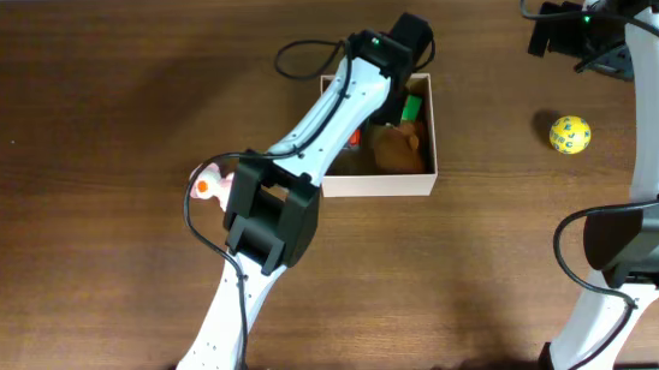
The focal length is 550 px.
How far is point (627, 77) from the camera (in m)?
0.693
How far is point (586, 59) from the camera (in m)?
0.676
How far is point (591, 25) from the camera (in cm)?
63.3
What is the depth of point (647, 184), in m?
0.486
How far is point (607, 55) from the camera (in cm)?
66.9
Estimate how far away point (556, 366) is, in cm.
67.9
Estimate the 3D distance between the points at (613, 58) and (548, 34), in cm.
8.3
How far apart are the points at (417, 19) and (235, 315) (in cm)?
44.2
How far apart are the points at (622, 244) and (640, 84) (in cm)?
15.3
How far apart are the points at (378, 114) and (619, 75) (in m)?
0.334
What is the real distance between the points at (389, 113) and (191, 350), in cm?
42.9
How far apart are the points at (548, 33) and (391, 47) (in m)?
0.208
